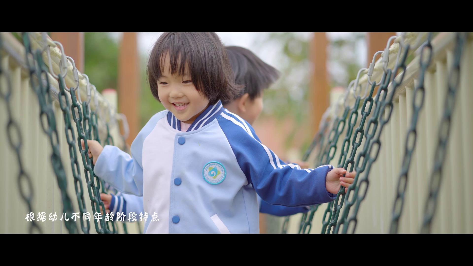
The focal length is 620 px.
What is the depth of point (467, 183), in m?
1.044
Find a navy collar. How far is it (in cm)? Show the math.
Location: (200, 119)
Endpoints: (169, 125), (224, 109)
Size in the image = √((224 - 169)² + (125 - 109)²) = 57 px
Physical size ≈ 13.0 cm
Depth = focal length · physical size / size in the image = 620 · 13.0 / 57 = 141.4 cm
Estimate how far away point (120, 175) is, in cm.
152.0
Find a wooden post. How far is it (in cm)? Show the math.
Location: (129, 82)
Endpoints: (127, 32), (130, 144)
Size in the image = √((130 - 127)² + (144 - 32)²) = 112 px
Physical size ≈ 59.9 cm
Depth = focal length · physical size / size in the image = 620 · 59.9 / 112 = 331.6 cm
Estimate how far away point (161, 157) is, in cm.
140.6
